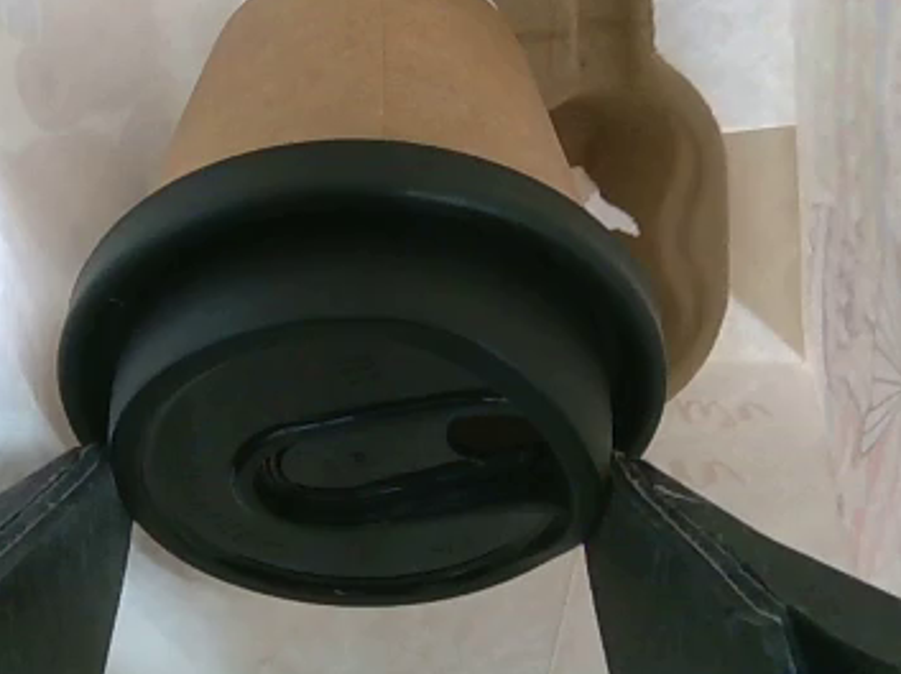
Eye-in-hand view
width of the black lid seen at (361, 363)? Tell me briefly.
8.5 centimetres
